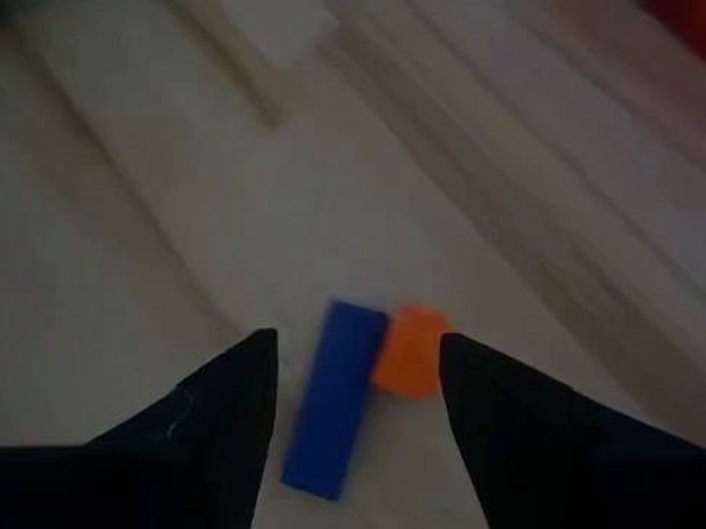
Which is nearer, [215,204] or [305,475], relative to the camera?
[305,475]

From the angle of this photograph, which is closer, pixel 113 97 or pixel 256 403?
pixel 256 403

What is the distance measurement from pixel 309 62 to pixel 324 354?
14.7cm

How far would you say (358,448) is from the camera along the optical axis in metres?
0.197

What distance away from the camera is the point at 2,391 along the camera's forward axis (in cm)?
21.4

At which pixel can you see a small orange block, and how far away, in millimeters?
[411, 353], 173 millimeters

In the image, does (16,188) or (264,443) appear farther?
(16,188)

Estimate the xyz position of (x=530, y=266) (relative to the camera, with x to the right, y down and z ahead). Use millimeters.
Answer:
(75, 1, 209)

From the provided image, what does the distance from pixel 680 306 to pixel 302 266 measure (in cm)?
15.6

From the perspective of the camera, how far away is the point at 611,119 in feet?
0.726

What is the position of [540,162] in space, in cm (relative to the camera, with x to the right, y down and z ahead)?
(8.3, -4.5, 21.9)

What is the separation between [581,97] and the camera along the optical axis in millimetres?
225

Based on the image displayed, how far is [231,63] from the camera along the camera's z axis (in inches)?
9.62

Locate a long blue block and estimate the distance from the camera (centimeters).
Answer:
[333,397], 18.7 centimeters

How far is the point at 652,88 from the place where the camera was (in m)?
0.223

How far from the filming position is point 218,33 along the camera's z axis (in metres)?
0.249

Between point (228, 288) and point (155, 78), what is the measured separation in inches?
4.84

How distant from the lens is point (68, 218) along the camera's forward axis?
0.232 meters

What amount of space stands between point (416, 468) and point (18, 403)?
0.604ft
